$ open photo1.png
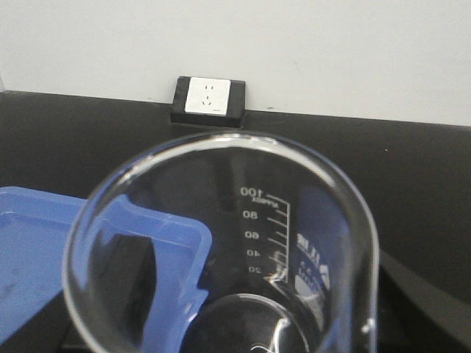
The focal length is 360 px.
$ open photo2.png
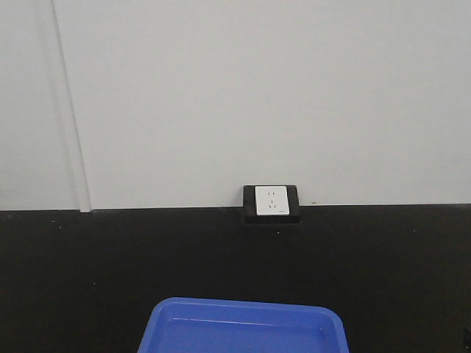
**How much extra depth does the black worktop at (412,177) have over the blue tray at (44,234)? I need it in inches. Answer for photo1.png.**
5.2

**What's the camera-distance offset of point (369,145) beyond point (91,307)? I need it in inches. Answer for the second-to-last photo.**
24.6

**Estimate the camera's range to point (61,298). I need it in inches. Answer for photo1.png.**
3.5

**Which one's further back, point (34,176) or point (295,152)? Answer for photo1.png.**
point (34,176)

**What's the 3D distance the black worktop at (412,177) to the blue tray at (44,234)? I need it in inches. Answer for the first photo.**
22.8

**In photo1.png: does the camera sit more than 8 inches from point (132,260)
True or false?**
False

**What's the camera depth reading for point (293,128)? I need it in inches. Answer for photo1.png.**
29.9

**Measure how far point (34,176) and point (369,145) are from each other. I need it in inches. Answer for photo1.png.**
23.7

